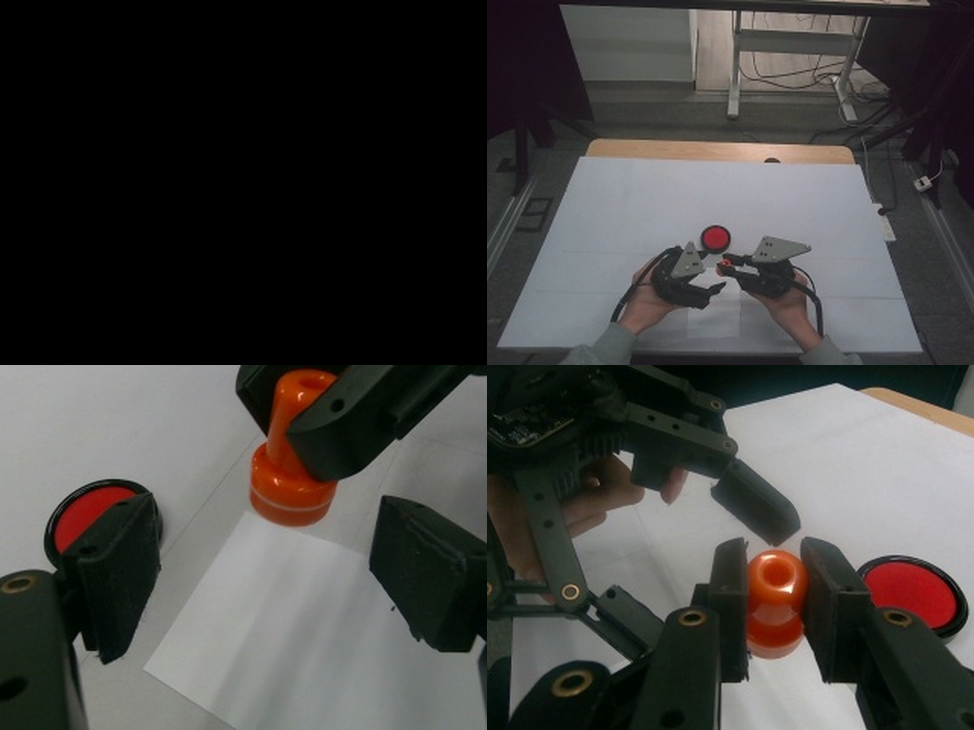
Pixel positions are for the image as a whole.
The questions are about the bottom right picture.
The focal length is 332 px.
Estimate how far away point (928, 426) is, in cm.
41.9
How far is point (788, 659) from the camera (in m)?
0.197
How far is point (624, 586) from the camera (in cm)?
24.7
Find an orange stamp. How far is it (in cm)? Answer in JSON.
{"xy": [775, 593], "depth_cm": 9.1}
